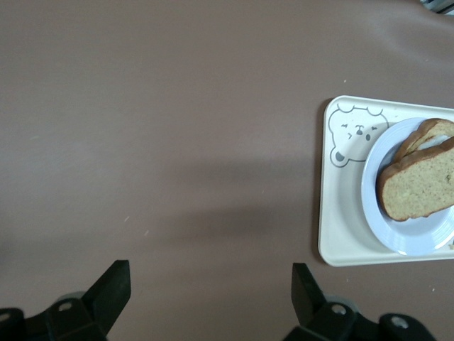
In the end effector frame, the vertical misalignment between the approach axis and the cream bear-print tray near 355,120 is 123 mm up.
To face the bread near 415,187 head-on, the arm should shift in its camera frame up.
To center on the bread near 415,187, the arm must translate right.
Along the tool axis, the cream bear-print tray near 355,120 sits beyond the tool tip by 294 mm.
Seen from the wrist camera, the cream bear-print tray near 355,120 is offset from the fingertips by 216 mm right.
